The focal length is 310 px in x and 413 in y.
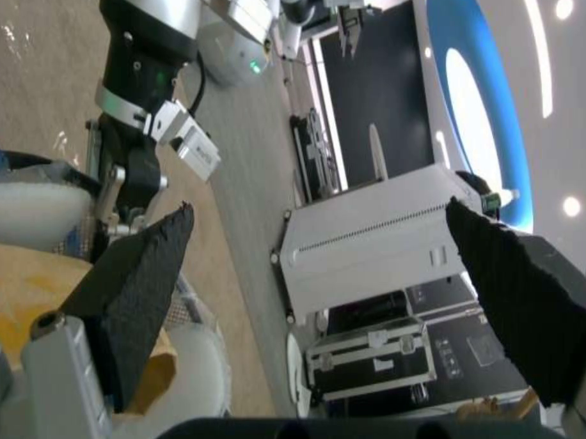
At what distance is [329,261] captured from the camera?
157.5cm

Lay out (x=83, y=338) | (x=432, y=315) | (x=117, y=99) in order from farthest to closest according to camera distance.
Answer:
(x=432, y=315) > (x=117, y=99) > (x=83, y=338)

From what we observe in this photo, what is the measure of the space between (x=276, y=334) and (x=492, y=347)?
66.64 inches

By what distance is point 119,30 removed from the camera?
224mm

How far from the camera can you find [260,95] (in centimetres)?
205.6

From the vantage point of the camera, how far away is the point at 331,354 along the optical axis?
1825 millimetres

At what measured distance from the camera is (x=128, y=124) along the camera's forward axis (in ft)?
0.769

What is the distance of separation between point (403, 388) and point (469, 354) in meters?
0.518

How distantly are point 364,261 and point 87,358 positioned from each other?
5.099 ft

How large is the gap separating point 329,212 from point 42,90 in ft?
4.846

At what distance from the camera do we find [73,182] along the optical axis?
0.740 feet

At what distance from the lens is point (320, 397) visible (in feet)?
5.940

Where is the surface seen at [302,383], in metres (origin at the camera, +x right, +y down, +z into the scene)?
(0.052, 0.682, 1.730)

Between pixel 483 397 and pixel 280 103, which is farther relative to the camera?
pixel 280 103

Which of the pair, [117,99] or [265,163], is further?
[265,163]

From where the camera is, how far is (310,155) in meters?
2.998

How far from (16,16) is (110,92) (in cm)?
49.1

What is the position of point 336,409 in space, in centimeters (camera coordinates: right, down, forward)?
(29.6, 97.8, 212.8)

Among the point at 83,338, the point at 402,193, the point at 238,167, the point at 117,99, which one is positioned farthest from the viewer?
the point at 402,193

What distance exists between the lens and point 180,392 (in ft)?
0.864

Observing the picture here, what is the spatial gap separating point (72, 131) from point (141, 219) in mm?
464

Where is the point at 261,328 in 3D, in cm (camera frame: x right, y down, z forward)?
(-13.2, 35.2, 134.2)

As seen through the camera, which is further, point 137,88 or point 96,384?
point 137,88
